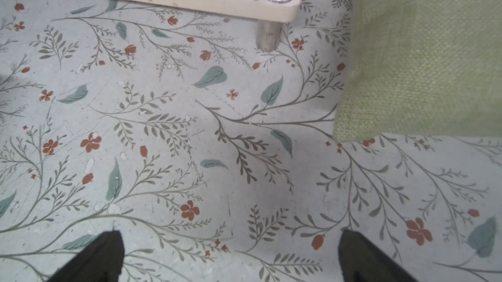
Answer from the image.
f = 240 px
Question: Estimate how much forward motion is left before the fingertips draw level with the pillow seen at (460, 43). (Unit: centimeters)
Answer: 6.7 cm.

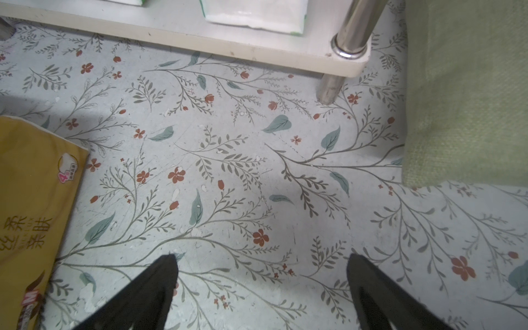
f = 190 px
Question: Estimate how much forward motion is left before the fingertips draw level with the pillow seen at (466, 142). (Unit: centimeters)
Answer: 4.4 cm.

